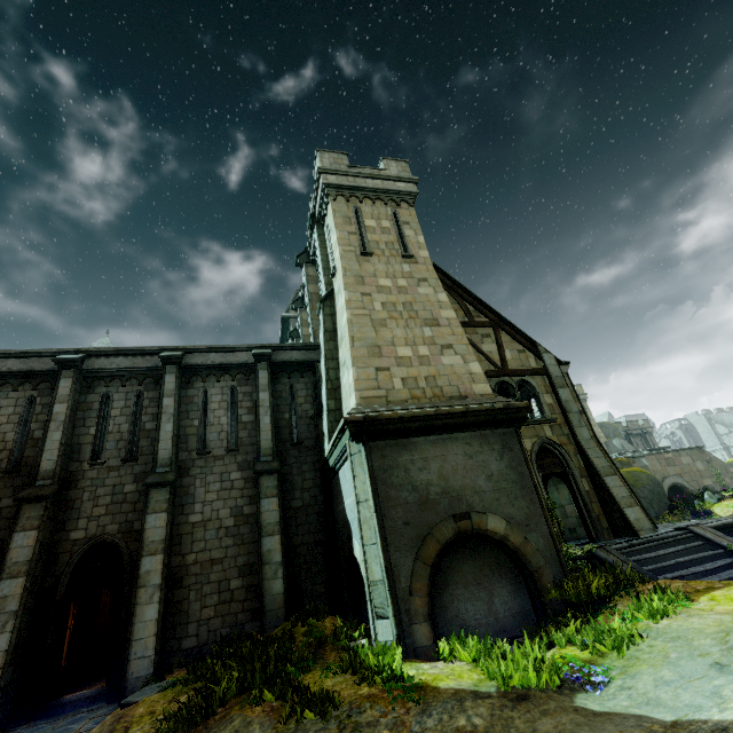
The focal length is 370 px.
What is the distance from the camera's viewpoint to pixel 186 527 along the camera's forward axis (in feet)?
37.9

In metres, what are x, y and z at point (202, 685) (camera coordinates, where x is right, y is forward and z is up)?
(-3.30, 7.36, -6.40)

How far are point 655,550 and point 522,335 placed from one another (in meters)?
8.66

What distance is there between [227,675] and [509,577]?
6.20 metres

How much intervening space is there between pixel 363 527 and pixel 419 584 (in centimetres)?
163

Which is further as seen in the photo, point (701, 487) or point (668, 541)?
point (701, 487)

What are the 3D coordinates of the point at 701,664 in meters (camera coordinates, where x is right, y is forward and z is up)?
(4.47, 4.89, -3.98)

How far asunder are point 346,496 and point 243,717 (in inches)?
208

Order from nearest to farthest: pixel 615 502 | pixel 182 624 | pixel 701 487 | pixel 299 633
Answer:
pixel 299 633 → pixel 182 624 → pixel 615 502 → pixel 701 487

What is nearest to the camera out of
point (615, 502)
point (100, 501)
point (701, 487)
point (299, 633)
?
point (299, 633)

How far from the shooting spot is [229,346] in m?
14.5

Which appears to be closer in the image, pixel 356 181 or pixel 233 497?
pixel 233 497

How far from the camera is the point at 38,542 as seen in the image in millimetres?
9961

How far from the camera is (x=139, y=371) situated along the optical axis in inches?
534

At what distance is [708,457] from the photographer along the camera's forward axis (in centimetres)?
3825

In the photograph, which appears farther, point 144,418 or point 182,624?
point 144,418

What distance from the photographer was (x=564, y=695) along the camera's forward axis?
493 centimetres

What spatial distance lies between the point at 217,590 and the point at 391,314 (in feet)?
32.4

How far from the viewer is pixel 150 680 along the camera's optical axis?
8477 mm

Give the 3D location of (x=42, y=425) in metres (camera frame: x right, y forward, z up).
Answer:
(-10.66, 12.08, -1.94)

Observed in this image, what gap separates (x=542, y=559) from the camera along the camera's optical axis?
8602 mm

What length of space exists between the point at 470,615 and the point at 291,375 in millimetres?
10149

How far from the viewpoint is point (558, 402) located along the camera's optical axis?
48.5 ft
